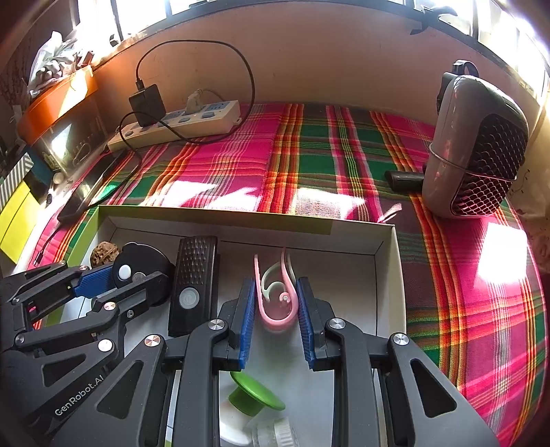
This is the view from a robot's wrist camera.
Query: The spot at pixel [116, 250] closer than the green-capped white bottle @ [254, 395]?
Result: no
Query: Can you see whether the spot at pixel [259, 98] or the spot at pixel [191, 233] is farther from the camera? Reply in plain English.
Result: I'd go with the spot at pixel [259, 98].
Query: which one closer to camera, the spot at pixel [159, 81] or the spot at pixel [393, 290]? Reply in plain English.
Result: The nearer one is the spot at pixel [393, 290].
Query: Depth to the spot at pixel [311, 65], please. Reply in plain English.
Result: Depth: 26.3cm.
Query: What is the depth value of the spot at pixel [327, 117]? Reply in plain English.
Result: 28.1cm from the camera.
